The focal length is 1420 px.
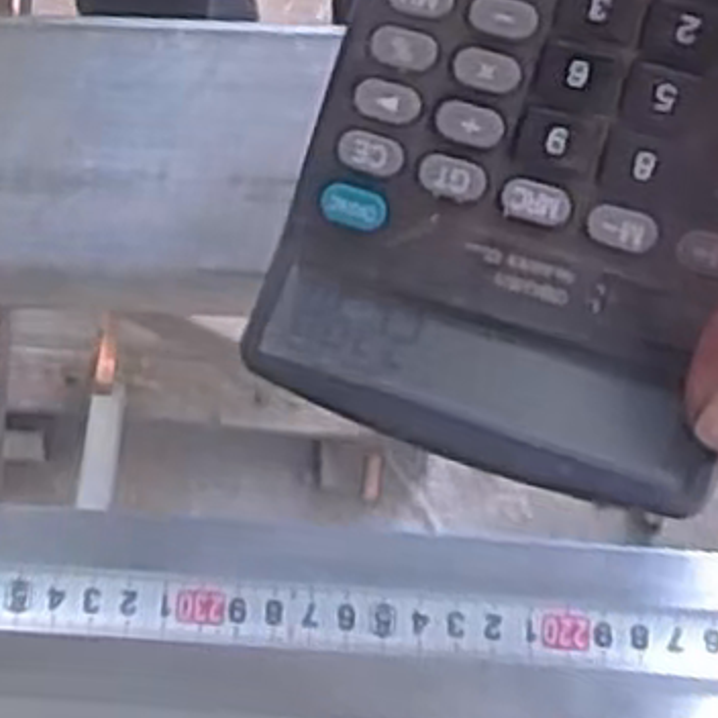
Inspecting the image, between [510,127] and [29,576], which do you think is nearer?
[510,127]

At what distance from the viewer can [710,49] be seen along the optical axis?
1.115 feet

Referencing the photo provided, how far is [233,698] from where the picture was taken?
0.404 meters

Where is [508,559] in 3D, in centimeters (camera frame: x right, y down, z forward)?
(12.3, 16.5, 121.6)

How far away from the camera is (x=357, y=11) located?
356 millimetres

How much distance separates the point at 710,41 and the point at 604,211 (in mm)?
47

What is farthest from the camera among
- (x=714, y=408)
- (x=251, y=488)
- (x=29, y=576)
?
(x=251, y=488)

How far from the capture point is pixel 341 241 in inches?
14.12

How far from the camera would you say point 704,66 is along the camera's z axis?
34.0 cm

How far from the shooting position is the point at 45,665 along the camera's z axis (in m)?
0.398

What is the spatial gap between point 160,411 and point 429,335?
857 millimetres

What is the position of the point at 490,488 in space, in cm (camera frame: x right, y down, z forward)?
(10.9, 10.7, 122.3)

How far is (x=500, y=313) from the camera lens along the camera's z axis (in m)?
0.352

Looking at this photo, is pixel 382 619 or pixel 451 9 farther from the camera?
pixel 382 619

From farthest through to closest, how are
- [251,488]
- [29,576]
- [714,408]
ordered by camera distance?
[251,488], [29,576], [714,408]

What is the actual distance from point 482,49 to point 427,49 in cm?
1.4

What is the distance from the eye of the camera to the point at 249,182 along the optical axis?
0.406 metres

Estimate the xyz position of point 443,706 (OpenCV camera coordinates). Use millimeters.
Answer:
(23, 95, 407)

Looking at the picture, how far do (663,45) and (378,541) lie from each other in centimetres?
89.7

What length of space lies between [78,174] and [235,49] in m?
0.059

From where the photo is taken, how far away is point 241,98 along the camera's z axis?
1.335 ft

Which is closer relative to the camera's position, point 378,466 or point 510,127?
point 510,127

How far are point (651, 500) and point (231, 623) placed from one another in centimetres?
12.2
